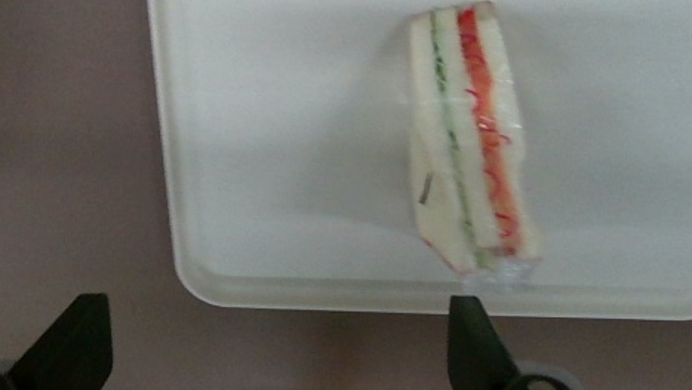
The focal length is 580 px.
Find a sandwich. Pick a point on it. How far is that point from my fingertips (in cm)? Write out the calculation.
Where the fingertips would meet: at (284, 301), depth ≈ 16.3 cm
Sandwich: at (471, 140), depth ≈ 28.8 cm
Ahead = object depth - fingertip depth = 28.8 - 16.3 = 12.5 cm
Right of the fingertips ≈ 8.5 cm
Down from the fingertips ≈ -4.1 cm
Distance = √(ahead² + right² + down²) = √(12.5² + 8.5² + (-4.1)²) = 15.7 cm
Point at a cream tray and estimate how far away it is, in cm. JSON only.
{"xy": [280, 82], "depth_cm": 35.6}
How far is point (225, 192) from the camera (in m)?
0.385
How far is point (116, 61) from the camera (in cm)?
35.9
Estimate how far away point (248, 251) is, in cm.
40.0
